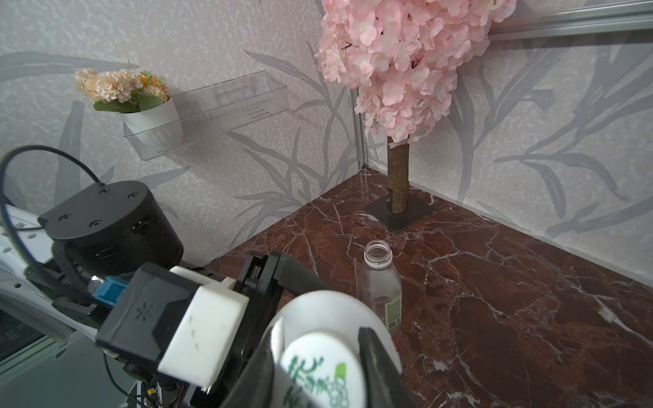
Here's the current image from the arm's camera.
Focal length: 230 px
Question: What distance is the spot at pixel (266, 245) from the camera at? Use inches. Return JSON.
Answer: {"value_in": 26.9}

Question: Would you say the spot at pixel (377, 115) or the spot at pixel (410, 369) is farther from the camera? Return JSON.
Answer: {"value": "spot at pixel (377, 115)"}

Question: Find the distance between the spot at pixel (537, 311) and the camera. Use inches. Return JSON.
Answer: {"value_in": 16.1}

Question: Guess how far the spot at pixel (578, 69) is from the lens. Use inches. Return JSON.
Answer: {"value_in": 15.3}

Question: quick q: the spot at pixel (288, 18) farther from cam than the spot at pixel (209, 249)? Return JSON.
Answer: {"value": false}

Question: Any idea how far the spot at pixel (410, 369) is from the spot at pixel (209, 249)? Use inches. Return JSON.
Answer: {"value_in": 24.9}

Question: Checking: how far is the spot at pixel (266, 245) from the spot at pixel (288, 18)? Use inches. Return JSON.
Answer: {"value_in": 23.1}

